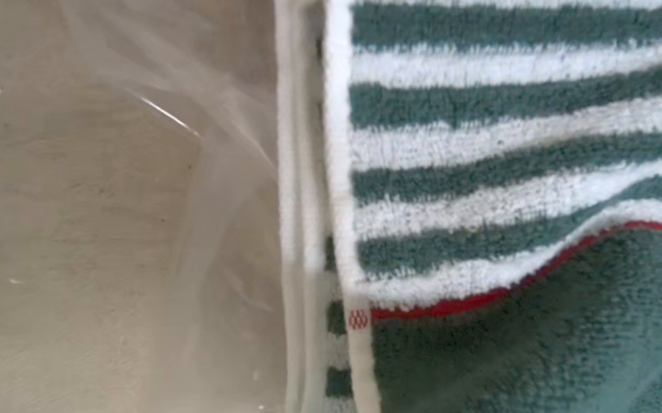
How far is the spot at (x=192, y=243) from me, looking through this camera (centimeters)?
About 18.5 centimeters.
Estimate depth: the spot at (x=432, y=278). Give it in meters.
About 0.113 meters.
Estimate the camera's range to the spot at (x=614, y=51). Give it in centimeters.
About 12.5 centimeters.
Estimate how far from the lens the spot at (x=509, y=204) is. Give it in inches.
About 4.6 inches.
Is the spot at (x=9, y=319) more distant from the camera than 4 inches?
Yes.
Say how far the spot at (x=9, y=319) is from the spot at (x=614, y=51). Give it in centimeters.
About 19.5 centimeters.
